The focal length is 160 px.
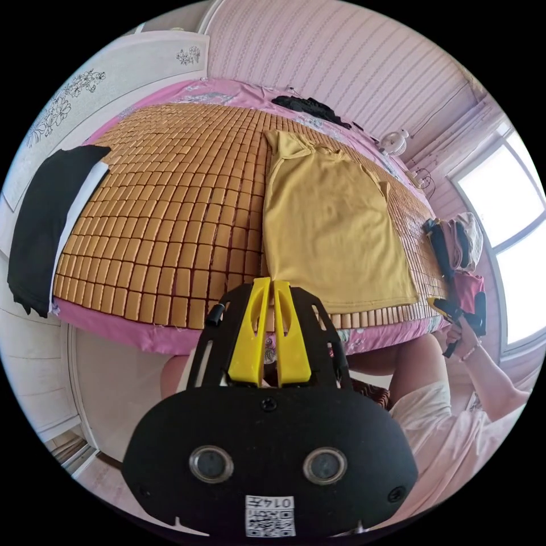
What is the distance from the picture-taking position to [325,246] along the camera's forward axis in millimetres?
312

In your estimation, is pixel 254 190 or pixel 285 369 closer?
pixel 285 369

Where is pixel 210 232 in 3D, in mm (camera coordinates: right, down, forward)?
(-104, -74, 239)

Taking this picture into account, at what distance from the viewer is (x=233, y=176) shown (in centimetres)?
29.1

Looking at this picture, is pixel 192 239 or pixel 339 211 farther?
pixel 339 211

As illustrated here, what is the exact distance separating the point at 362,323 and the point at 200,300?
0.30 metres

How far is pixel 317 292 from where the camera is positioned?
0.27 m

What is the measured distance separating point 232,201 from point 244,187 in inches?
1.94

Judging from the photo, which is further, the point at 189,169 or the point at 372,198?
the point at 372,198

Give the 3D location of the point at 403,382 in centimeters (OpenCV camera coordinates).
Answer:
(38.9, 31.2, 33.0)

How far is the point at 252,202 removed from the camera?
11.22 inches

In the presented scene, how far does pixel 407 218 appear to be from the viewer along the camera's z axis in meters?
0.56

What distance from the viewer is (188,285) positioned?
0.21 metres

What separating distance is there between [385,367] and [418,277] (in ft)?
1.17

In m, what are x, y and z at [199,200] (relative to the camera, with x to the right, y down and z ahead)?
(-0.137, -0.142, 0.250)

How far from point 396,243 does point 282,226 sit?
16.35 inches

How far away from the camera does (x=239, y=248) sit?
0.819ft

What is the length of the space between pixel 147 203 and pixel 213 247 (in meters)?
0.17

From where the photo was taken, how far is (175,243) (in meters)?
0.22

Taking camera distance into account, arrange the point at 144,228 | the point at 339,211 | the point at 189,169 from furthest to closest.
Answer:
the point at 339,211
the point at 189,169
the point at 144,228

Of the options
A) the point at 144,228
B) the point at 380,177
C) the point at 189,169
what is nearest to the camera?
the point at 144,228

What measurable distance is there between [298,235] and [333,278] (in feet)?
0.35

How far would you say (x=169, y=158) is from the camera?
262mm
